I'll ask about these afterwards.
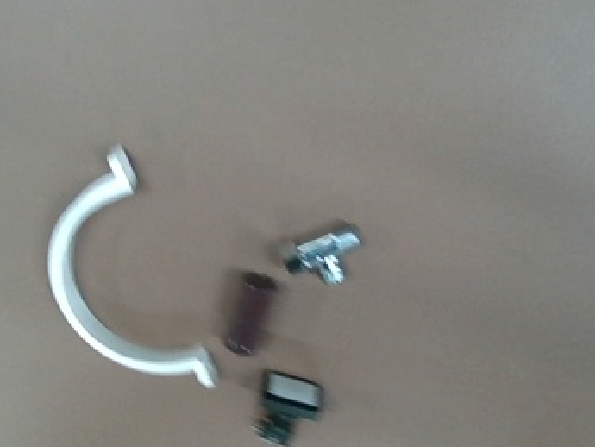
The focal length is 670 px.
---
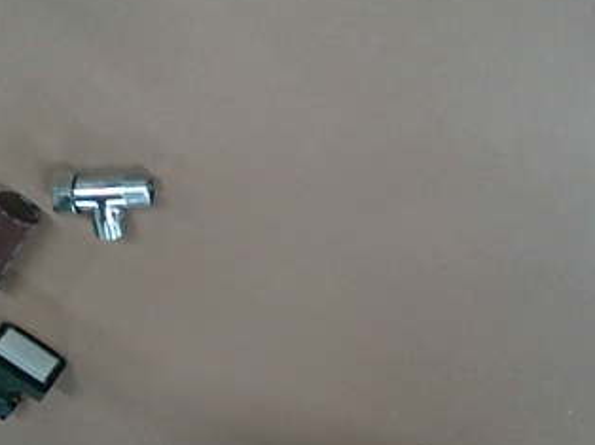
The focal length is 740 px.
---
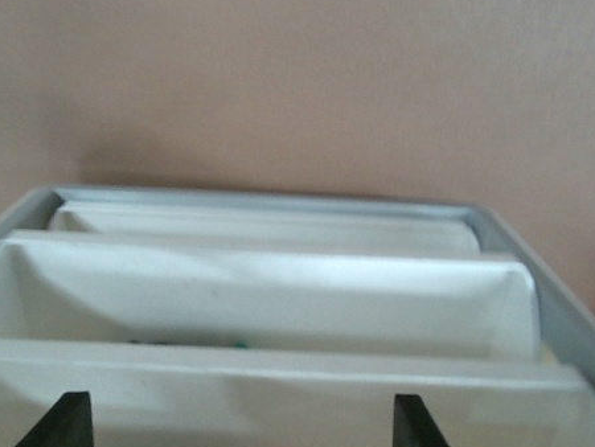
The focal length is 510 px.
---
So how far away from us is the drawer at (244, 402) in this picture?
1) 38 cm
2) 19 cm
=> 2) 19 cm
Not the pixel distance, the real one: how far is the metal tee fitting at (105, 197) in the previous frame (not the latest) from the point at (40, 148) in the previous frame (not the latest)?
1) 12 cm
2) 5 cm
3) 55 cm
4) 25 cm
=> 2) 5 cm
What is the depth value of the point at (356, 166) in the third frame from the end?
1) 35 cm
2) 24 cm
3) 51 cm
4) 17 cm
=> 3) 51 cm
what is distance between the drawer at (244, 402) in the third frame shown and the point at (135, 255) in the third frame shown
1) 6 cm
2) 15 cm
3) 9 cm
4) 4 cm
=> 3) 9 cm
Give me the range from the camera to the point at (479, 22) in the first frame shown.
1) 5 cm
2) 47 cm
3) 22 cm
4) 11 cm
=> 2) 47 cm
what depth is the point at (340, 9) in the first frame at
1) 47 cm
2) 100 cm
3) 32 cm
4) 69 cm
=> 1) 47 cm
